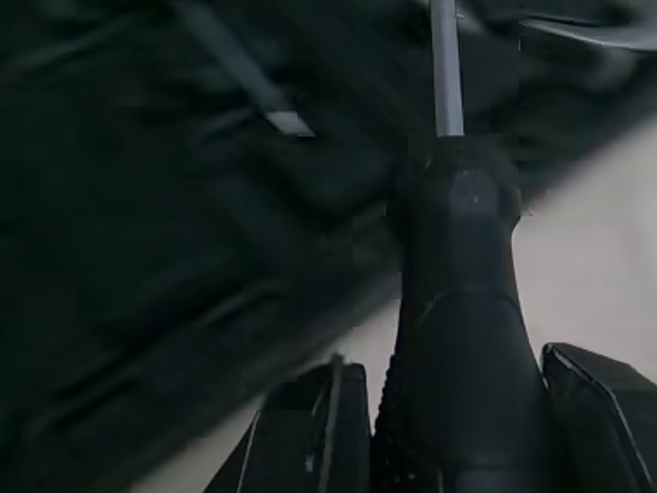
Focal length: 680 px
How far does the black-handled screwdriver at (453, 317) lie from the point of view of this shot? Depth: 8.4 cm.
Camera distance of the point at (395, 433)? 7.8 cm.
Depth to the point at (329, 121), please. The depth is 21.8 cm.
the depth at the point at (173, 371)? Depth: 18.4 cm.
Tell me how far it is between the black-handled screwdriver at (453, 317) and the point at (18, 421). That's roughly 14.0 cm.
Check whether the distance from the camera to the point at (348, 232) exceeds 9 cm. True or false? True
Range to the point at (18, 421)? About 18.1 cm from the camera.
